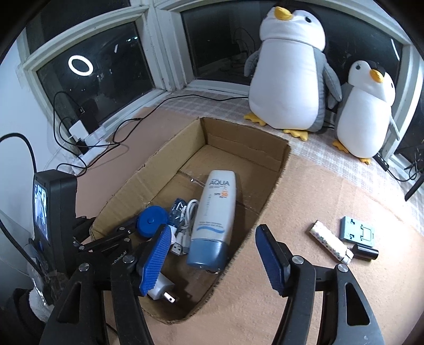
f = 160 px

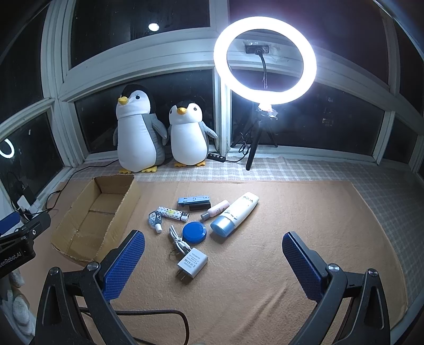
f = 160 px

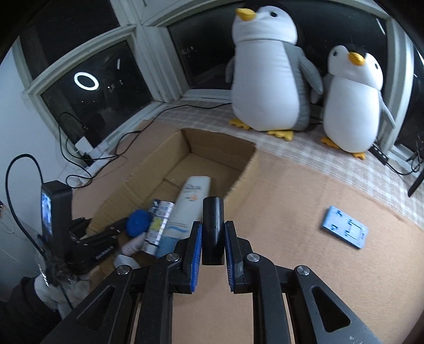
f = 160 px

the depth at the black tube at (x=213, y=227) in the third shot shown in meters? about 0.114 metres
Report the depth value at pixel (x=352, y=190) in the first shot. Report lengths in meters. about 0.212 metres
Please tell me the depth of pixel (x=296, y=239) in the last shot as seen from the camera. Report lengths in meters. about 0.186 metres
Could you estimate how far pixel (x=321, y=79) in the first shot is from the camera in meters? about 0.209 metres
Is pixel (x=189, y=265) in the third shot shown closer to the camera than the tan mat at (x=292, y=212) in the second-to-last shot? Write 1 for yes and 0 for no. 1
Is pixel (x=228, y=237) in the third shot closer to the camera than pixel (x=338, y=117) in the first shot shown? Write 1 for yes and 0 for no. 1
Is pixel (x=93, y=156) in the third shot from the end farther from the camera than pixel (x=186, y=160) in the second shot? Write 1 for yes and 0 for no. 0
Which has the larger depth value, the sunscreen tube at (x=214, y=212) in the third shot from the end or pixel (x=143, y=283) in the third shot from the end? the sunscreen tube at (x=214, y=212) in the third shot from the end
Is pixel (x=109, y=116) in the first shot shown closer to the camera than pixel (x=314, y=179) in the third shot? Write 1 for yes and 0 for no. 0
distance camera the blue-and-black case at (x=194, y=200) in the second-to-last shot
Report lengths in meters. about 0.391 metres
